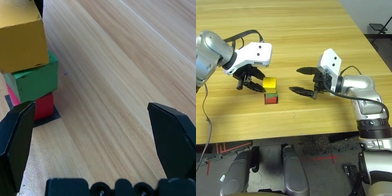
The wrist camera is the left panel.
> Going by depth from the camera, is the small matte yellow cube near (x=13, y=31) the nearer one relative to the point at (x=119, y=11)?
yes
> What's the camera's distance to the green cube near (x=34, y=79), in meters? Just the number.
0.164
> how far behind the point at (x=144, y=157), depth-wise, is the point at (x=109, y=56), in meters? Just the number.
0.085
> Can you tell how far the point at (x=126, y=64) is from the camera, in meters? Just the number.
0.298
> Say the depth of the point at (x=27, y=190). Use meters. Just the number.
0.175
